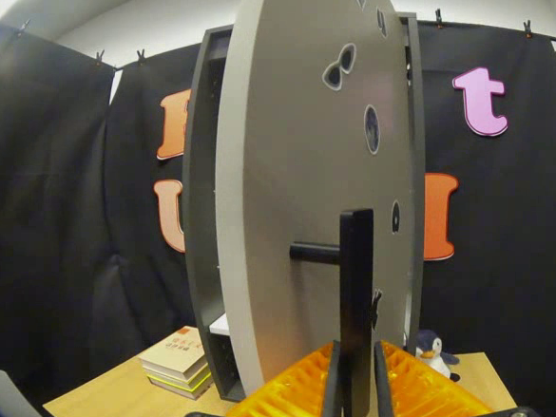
how far away is the spot at (184, 173) from the small penguin toy seen at (434, 352)
Use inches. Return JSON.
=> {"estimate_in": 27.0}
What's the depth to the small penguin toy seen at (434, 352) in inches? Return JSON.
=> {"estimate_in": 22.9}
How far back from the lens is the spot at (159, 314) in inches? Return JSON.
=> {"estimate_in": 46.7}
Please verify whether the lens is less than 10 inches from the shoe cabinet seen at (201, 212). Return JSON.
=> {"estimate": false}
